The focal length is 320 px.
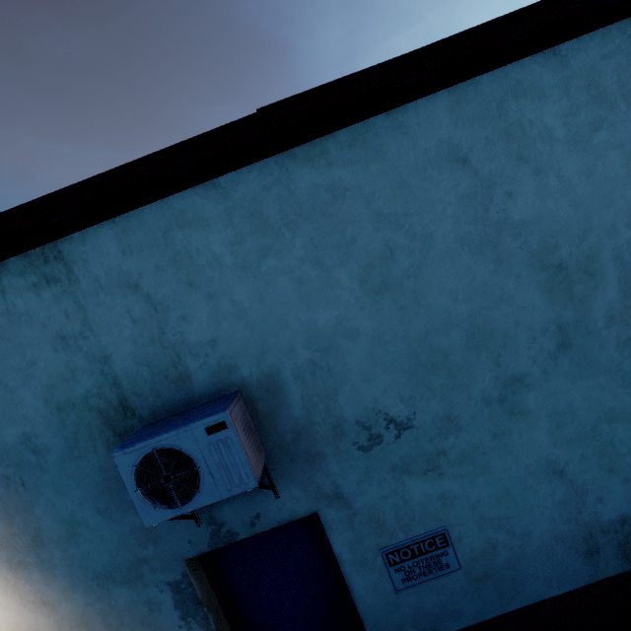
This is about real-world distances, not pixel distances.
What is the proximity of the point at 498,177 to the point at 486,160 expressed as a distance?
0.15m

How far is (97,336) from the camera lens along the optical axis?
2305 millimetres

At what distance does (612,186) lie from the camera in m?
2.26

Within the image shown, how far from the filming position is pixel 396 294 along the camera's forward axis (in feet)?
7.58

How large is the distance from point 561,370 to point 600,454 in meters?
0.77

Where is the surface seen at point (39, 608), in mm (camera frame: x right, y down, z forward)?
(-2204, 2346, 2523)

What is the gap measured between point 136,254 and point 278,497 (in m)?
2.10

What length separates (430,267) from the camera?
2295 mm

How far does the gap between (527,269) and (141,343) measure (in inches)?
114

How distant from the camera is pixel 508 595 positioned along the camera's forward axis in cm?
258

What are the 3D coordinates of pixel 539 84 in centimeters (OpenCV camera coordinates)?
(155, -159, 218)

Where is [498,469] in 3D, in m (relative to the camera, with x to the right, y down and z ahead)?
(1.43, 1.21, 2.47)

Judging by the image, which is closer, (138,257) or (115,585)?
(138,257)

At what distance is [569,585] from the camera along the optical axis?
8.48 feet

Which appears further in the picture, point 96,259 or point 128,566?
point 128,566

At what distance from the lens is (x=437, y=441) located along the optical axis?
2436 millimetres

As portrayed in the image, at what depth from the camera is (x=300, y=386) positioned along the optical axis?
237cm

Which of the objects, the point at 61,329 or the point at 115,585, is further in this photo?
the point at 115,585

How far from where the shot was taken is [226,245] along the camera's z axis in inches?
88.7

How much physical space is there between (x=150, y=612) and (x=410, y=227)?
12.0ft

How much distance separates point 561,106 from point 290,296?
231 cm
